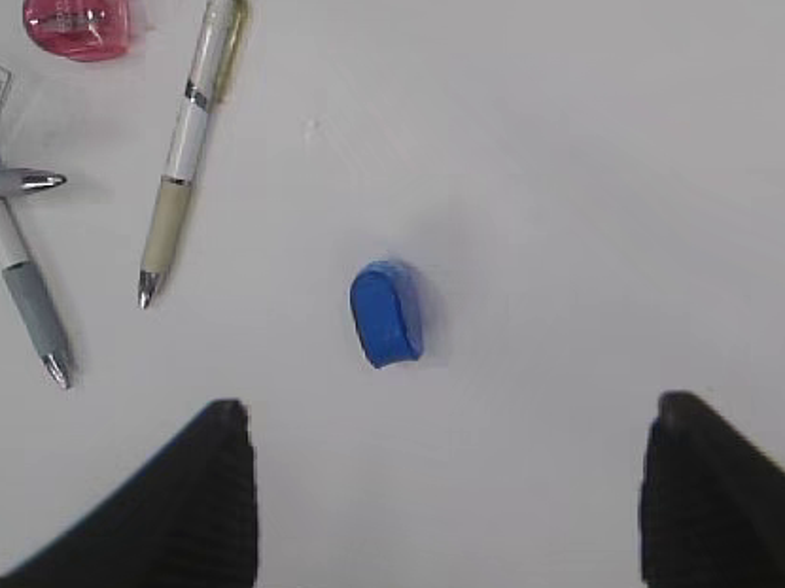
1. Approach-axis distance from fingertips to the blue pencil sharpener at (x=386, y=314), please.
7.7 in
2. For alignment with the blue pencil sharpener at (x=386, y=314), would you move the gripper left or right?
left
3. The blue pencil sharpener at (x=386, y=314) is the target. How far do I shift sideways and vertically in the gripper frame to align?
0.7 in to the left / 3.8 in down
